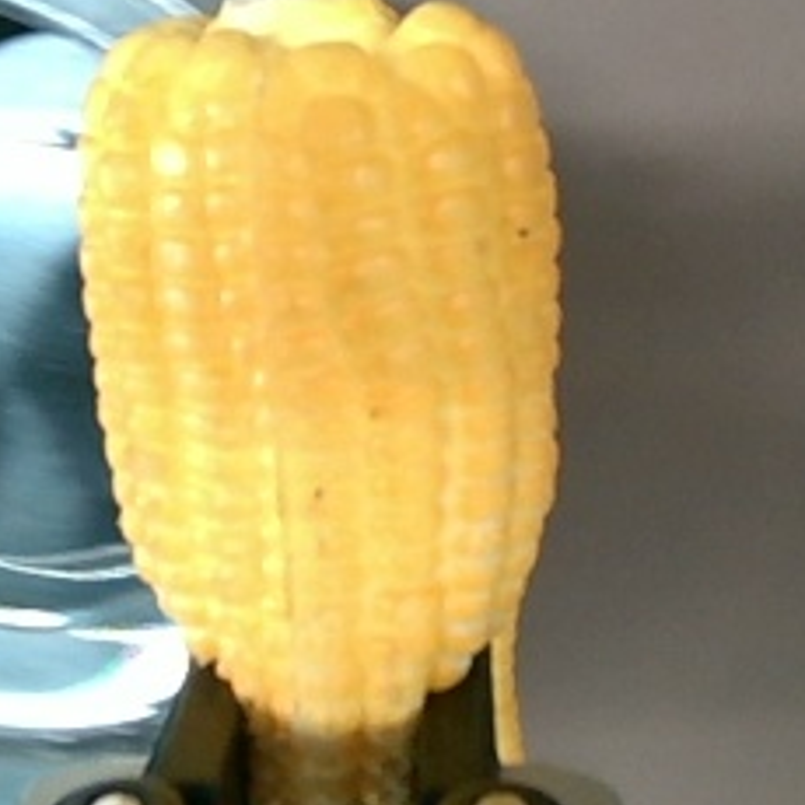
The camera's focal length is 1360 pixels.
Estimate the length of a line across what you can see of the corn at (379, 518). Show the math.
True size ≈ 4.3 cm
Edge pixels: (125, 526), (545, 513)
Size in the image = √((545 - 125)² + (526 - 513)²) = 420 px
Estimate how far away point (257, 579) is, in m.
0.132
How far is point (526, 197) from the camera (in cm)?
13.7
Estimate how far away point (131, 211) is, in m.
0.128
